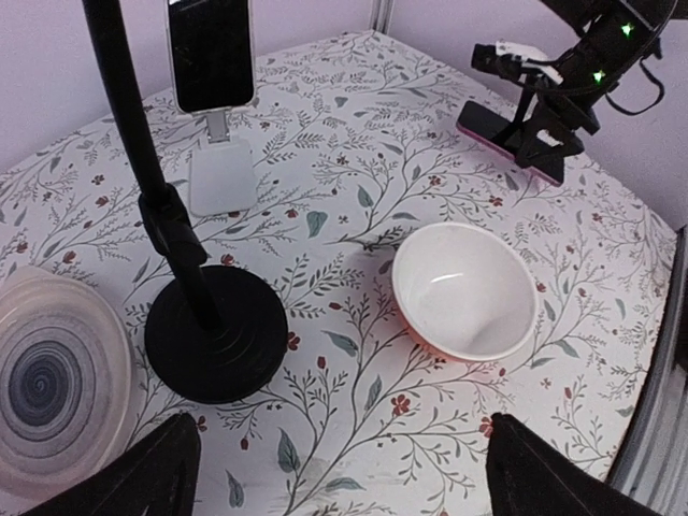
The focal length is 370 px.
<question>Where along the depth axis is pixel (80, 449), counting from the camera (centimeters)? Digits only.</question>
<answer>19</answer>
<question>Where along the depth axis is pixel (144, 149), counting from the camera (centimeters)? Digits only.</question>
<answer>12</answer>
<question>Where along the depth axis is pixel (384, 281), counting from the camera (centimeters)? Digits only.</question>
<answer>31</answer>
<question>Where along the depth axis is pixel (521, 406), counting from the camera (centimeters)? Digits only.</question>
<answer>25</answer>
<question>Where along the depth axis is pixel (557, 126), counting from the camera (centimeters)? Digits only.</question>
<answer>30</answer>
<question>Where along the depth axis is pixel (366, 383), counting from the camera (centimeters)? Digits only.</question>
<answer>26</answer>
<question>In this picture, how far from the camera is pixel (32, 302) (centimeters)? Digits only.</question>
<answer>24</answer>
